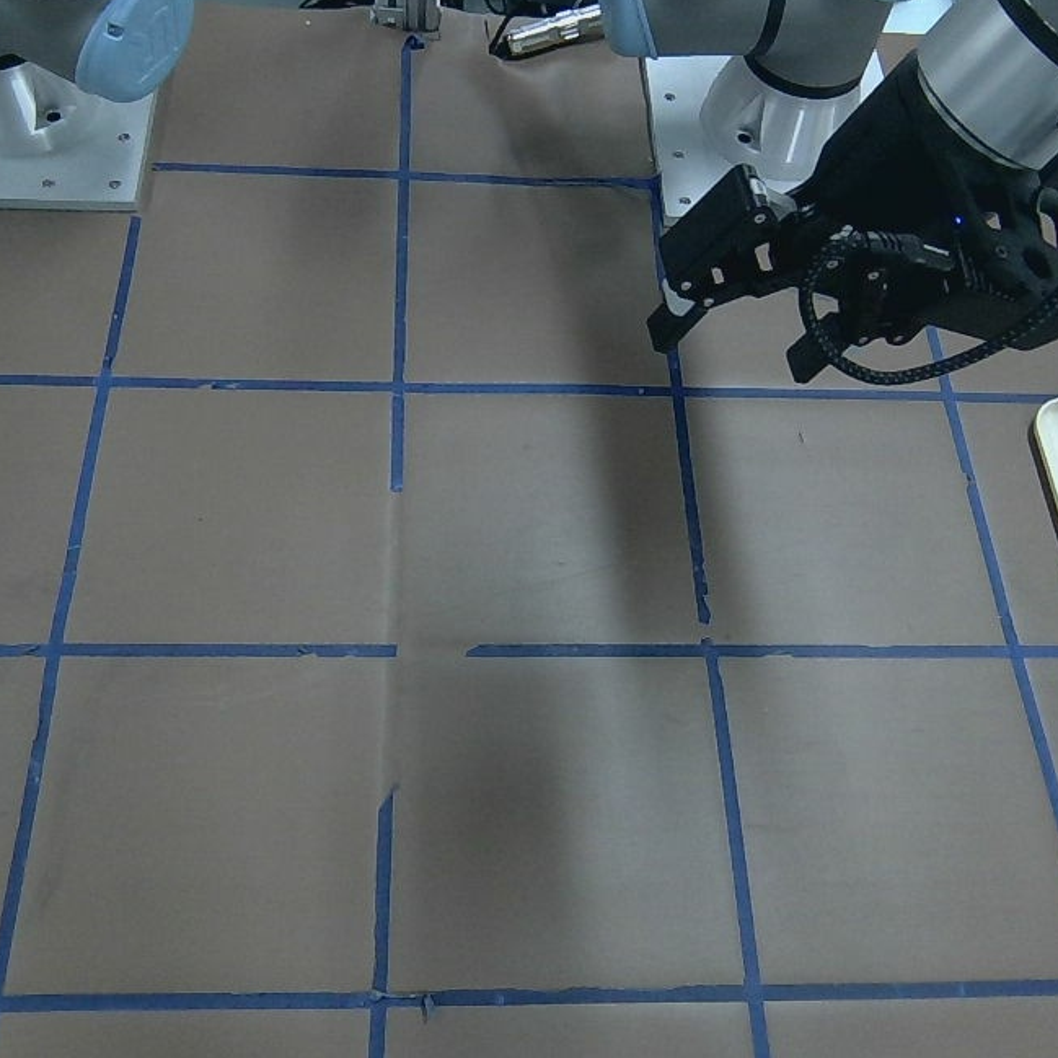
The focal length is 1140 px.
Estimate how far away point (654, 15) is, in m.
0.938
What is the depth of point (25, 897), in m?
0.752
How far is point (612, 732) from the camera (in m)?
0.831
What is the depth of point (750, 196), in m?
0.487
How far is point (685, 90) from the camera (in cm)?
114.9
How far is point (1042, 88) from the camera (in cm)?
42.1
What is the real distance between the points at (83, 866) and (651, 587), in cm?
45.3
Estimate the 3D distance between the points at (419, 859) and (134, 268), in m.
0.580
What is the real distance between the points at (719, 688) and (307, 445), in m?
0.382
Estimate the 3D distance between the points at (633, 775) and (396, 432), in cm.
33.6
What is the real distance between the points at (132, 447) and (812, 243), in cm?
60.9
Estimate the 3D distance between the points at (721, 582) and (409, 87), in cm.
60.3
